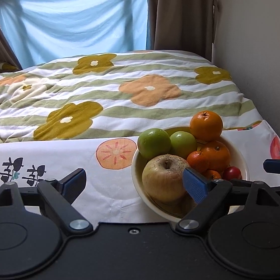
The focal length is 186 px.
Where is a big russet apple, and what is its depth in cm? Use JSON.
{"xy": [163, 176], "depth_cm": 23.7}
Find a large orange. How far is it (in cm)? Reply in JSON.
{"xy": [206, 125], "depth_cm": 29.7}
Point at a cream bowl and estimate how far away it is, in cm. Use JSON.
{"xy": [137, 178], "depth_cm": 27.4}
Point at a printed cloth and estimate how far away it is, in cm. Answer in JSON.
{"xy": [50, 155], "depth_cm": 35.4}
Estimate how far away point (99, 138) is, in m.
0.387
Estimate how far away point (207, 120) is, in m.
0.297
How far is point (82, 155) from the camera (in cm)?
35.3
